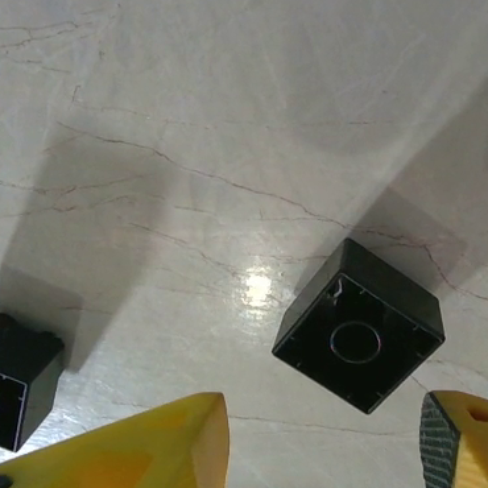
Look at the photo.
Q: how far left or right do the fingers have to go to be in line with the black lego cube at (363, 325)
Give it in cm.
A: right: 1.0
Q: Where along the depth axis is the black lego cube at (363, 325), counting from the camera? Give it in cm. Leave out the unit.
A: 12.8
